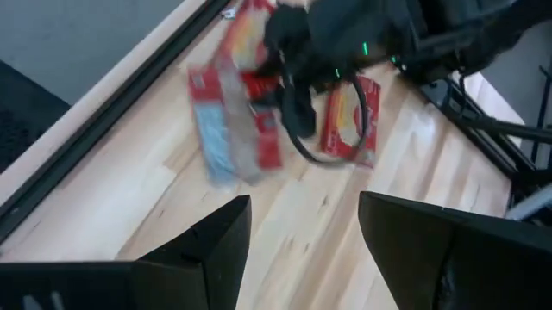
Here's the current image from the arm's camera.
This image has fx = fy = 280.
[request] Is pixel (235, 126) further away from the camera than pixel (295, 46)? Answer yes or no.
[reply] yes
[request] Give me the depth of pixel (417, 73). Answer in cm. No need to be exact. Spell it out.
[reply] fifty-three centimetres
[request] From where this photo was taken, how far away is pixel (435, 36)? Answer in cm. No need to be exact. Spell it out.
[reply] twenty-nine centimetres
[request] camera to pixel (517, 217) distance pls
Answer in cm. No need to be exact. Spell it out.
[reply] fifty-seven centimetres
